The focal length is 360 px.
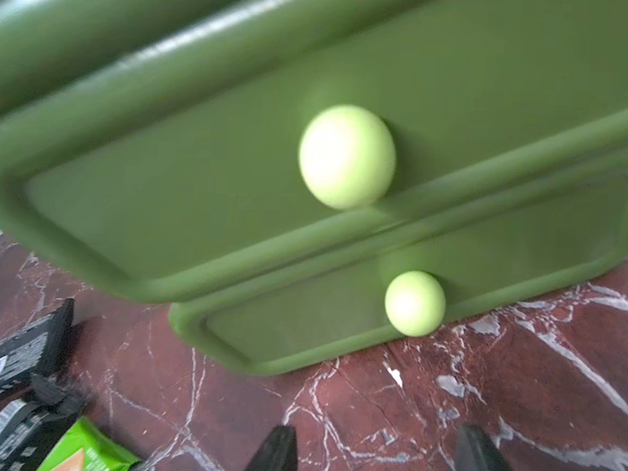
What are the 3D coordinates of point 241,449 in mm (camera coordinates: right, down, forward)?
(-33, 96, 184)

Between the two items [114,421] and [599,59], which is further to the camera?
[114,421]

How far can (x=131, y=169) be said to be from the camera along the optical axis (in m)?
0.105

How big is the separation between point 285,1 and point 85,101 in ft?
0.164

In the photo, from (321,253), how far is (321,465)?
0.093 meters

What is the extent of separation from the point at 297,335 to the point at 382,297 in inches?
1.70

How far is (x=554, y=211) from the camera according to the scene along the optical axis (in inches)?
4.69

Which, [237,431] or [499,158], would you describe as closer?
[499,158]

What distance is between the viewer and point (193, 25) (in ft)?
0.261

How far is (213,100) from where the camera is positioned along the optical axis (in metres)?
0.090

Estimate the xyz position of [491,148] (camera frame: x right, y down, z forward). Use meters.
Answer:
(0.051, -0.023, 0.098)

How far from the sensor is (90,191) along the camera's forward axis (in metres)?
0.111

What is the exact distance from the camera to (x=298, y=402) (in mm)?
183

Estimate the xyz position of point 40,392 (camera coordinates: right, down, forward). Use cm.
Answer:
(-16.9, 9.3, 26.3)

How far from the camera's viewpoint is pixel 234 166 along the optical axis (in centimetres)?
10.4

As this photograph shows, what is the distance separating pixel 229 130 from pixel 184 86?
0.043 ft

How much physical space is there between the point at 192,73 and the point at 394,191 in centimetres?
6.0

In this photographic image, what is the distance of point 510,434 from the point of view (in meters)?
0.132

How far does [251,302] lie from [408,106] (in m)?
0.096

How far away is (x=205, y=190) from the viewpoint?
110 millimetres

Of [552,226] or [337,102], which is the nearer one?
[337,102]

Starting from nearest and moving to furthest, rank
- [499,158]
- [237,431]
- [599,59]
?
[599,59] < [499,158] < [237,431]

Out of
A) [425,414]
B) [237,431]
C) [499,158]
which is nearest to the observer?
[499,158]
